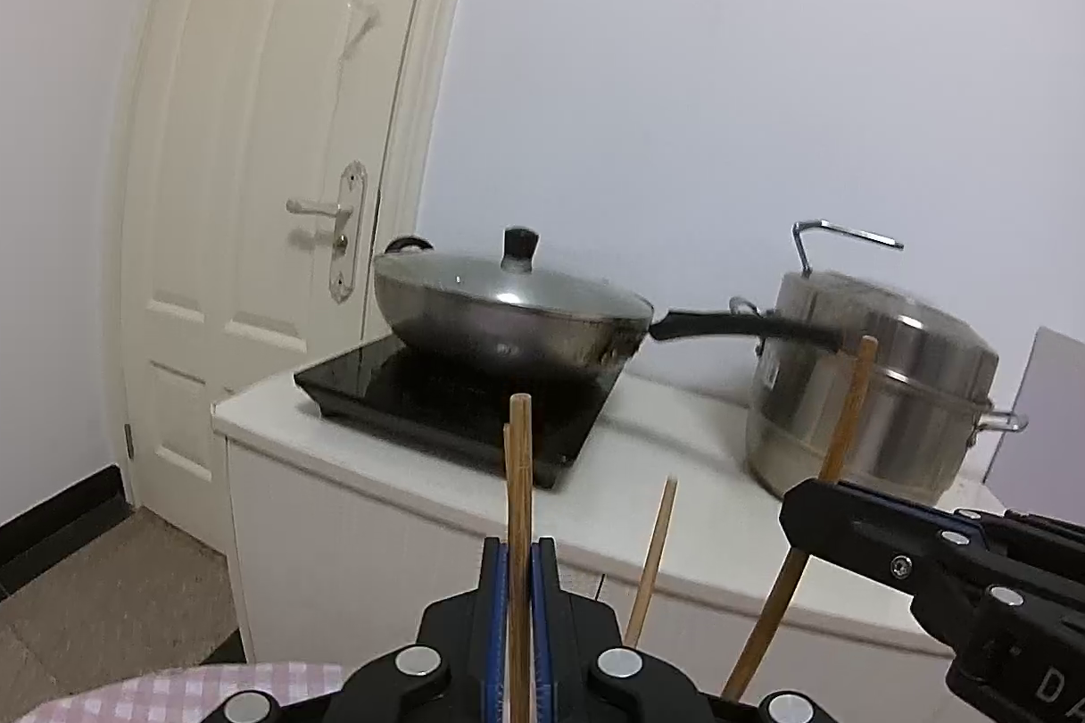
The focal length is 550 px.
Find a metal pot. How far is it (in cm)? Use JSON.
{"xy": [928, 401], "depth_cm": 41.0}
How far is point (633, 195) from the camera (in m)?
0.767
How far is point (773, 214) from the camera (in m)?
0.715
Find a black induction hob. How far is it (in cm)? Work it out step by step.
Pixel: (413, 396)
Endpoints: (301, 387), (590, 429)
Size in pixels = sqrt((590 - 301)^2 + (429 - 387)^2) = 292 px
Real size: about 27.6 cm
Depth = focal length * real size / size in pixels = 550 * 27.6 / 292 = 52.0 cm
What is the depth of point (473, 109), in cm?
78.9
